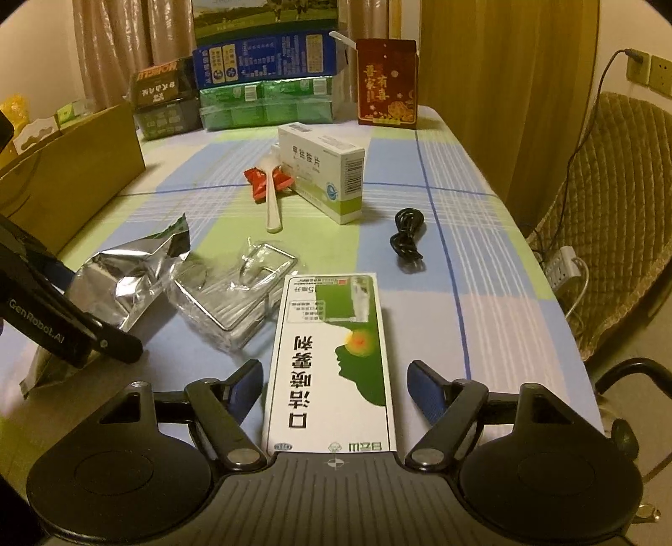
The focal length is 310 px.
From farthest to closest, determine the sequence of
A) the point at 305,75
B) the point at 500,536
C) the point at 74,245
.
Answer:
the point at 305,75
the point at 74,245
the point at 500,536

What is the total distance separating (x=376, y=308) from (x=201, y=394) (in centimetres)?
8.9

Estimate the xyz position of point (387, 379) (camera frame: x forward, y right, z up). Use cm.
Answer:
(12.0, 2.1, -3.5)

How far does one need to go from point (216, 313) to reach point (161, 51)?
1.783 m

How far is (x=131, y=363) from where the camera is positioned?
16.7 cm

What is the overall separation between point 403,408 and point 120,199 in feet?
1.496

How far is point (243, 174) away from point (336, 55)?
0.298 m

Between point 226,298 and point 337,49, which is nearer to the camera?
point 226,298

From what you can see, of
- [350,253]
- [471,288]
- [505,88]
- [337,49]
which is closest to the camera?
[471,288]

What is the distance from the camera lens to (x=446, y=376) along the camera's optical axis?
0.560 ft

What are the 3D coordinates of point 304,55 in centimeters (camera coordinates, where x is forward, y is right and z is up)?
(43.5, -5.4, 41.1)

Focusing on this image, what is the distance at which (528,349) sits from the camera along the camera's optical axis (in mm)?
179

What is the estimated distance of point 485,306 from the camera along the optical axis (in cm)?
20.8

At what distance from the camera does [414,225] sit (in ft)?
0.865

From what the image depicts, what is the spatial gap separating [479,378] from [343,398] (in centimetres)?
9.9

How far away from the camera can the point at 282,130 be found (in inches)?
11.85

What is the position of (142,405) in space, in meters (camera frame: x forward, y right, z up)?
(0.068, -0.051, -0.030)

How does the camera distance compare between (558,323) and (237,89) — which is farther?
(237,89)

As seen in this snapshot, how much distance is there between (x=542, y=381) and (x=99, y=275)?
0.304 metres

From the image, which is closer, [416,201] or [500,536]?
[500,536]

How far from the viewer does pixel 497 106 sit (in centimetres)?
61.2

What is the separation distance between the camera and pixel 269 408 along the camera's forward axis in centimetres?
11.1

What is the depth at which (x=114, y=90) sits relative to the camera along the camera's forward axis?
1.263m
